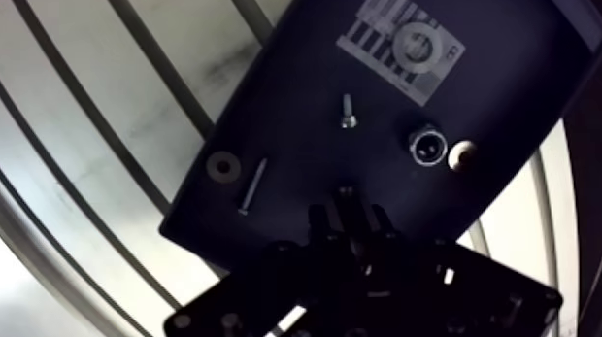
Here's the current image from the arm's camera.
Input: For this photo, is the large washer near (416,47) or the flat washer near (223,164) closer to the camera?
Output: the large washer
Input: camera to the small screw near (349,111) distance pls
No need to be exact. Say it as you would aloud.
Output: sixteen centimetres
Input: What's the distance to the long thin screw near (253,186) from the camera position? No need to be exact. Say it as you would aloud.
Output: eighteen centimetres
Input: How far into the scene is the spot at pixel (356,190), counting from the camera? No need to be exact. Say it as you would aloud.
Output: nineteen centimetres
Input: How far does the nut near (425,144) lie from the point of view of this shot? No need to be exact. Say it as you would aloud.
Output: seventeen centimetres
